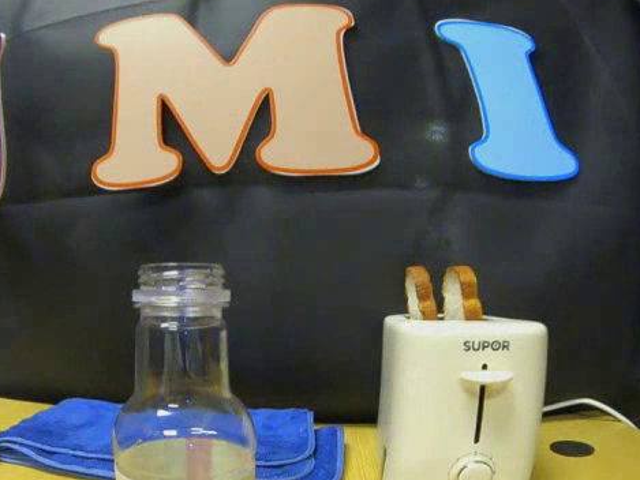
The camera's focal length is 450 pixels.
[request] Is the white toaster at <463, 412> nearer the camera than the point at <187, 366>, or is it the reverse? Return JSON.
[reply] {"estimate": "point at <187, 366>"}
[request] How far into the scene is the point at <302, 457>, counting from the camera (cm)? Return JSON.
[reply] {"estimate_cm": 33.7}
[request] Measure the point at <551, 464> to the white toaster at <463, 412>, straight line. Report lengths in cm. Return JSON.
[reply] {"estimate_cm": 19.2}
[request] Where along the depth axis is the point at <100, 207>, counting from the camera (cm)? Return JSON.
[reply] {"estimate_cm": 54.8}
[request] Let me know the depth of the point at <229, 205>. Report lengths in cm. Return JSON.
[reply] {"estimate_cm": 54.1}
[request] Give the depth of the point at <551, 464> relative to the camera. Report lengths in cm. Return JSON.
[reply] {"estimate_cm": 34.6}
